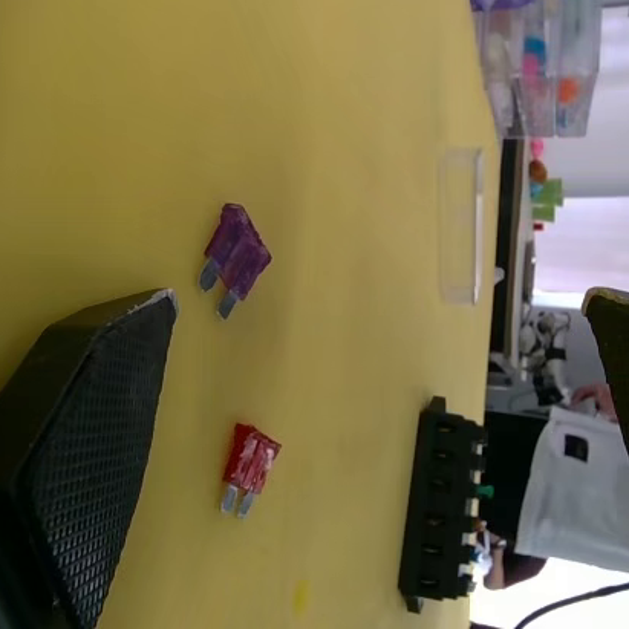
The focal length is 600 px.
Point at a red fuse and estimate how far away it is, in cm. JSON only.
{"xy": [253, 449], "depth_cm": 13.2}
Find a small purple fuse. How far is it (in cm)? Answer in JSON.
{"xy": [236, 253], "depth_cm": 12.4}
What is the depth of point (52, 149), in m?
0.079
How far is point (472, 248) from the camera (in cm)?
37.1
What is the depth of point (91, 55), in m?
0.085
